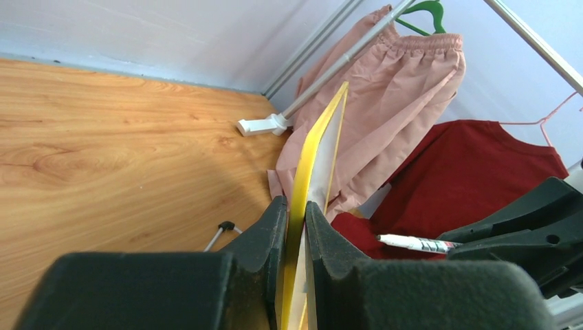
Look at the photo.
Question: Which is nearer in depth, point <307, 23> or point <27, 41>?
Answer: point <27, 41>

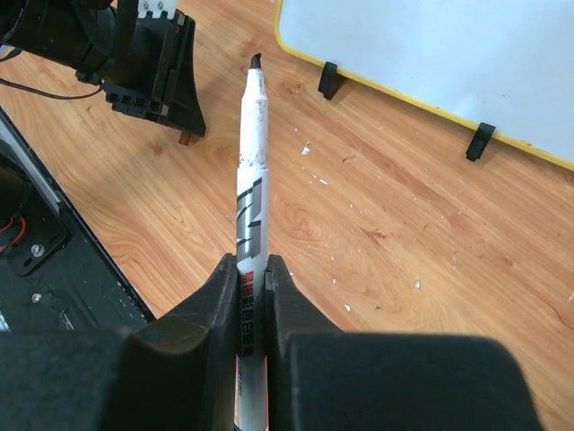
Question: Which is nearer in depth, point <555, 320> or point <45, 21>?
Answer: point <45, 21>

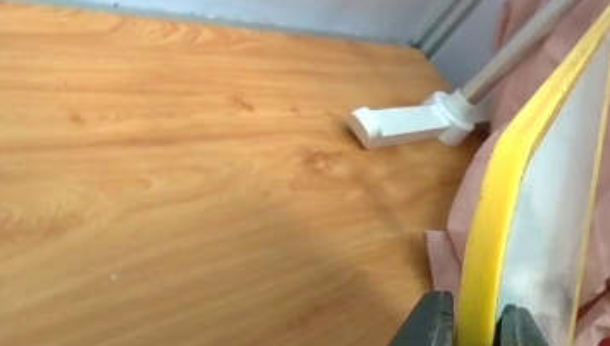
Question: Which is nearer in depth, point <591, 303> or point <432, 226>?
Answer: point <591, 303>

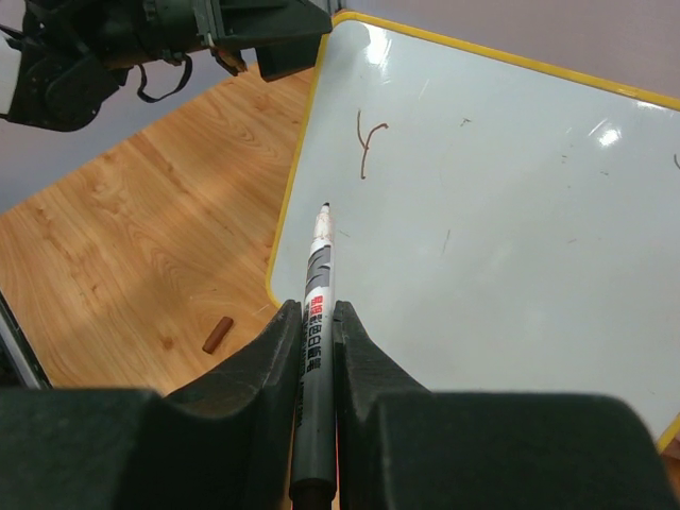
Question: Which is nearer in depth, point <225, 454> or point <611, 67>?
Answer: point <225, 454>

